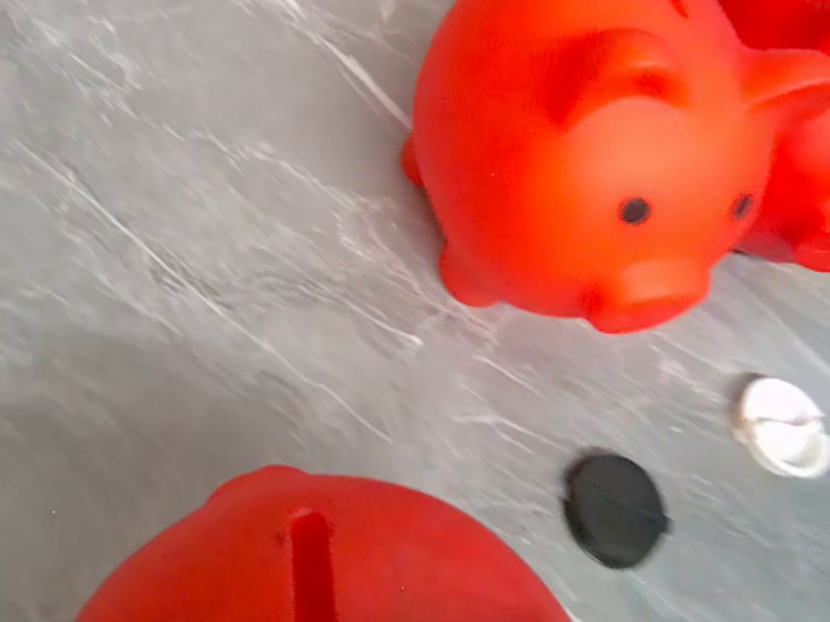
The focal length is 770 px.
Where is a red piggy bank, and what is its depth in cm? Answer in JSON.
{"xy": [601, 115], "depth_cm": 20.1}
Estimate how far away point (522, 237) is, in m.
0.222
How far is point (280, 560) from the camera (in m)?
0.107
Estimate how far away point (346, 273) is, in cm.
26.9
